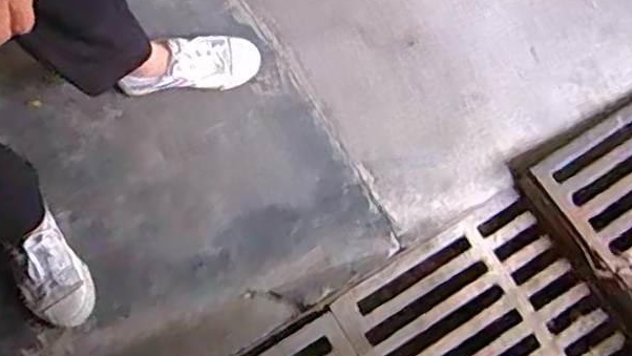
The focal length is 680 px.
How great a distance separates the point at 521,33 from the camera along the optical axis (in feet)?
3.755

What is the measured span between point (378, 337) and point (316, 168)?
0.267m

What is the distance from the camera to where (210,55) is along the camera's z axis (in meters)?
1.072

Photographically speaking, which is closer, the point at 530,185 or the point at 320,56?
the point at 530,185

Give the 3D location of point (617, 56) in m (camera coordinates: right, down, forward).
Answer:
(0.492, -0.200, 1.113)

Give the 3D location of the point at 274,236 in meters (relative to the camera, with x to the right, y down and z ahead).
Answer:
(-0.062, 0.087, 1.019)

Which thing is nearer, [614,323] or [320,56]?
[614,323]

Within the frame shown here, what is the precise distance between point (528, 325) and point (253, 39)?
61.3 centimetres

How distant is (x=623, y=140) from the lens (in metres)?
1.018

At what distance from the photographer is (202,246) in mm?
1026

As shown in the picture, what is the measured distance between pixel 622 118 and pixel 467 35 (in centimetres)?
27.9

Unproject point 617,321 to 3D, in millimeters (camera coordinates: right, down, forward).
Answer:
(415, 197, 948)

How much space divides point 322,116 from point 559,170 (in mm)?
361

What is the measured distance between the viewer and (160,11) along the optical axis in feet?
3.833

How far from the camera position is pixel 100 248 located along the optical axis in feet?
3.401

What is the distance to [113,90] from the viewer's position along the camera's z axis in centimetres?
112.9

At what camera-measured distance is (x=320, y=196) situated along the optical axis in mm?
1026

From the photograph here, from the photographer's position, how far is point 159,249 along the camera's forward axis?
1.032 metres

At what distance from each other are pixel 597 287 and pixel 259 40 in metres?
0.638

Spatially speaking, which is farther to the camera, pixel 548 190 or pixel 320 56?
pixel 320 56

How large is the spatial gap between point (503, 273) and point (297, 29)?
51.1 centimetres
